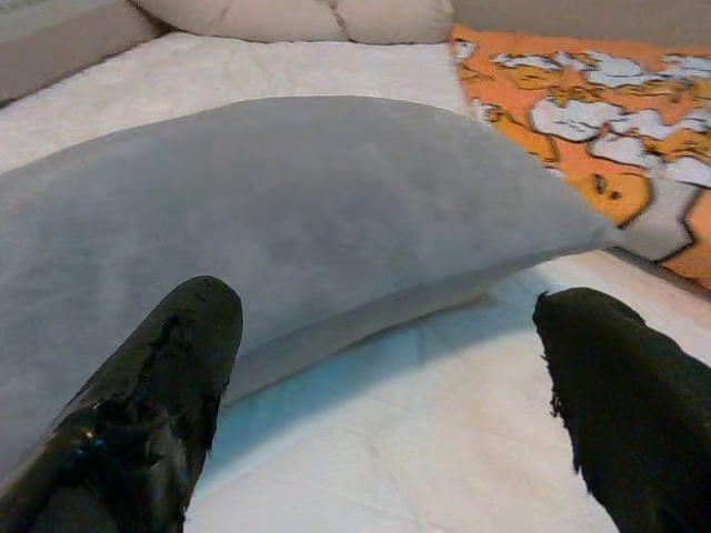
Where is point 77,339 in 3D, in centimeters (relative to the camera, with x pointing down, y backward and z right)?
(2.9, -18.4, -11.1)

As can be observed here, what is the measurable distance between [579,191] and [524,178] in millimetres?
179

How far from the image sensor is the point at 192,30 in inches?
39.88

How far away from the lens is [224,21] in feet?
3.268

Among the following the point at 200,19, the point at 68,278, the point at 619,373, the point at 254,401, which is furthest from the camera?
the point at 200,19

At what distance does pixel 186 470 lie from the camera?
7.0 cm

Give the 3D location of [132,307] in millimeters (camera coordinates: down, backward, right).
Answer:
(17, -194, -93)

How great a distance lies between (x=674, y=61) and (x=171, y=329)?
115.7cm

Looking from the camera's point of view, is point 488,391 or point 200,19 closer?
point 488,391

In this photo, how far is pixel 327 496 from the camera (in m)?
0.258

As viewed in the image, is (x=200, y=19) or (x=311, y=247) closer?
(x=311, y=247)

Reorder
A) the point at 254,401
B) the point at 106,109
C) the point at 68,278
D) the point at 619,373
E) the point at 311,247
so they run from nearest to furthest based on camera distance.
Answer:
the point at 619,373, the point at 68,278, the point at 311,247, the point at 254,401, the point at 106,109

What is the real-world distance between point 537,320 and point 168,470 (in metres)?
0.081

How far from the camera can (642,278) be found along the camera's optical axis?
1.311 ft

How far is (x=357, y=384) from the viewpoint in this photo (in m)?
0.313

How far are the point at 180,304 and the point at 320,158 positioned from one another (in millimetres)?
175

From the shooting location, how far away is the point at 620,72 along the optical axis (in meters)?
0.842

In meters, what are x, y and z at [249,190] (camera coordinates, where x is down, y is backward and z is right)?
(-0.037, -0.225, -0.051)

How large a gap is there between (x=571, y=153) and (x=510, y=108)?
16.4 centimetres

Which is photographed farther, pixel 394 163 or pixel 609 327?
pixel 394 163

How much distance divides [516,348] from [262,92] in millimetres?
608

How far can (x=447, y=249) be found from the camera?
0.256m

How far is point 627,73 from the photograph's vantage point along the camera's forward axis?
2.749 ft
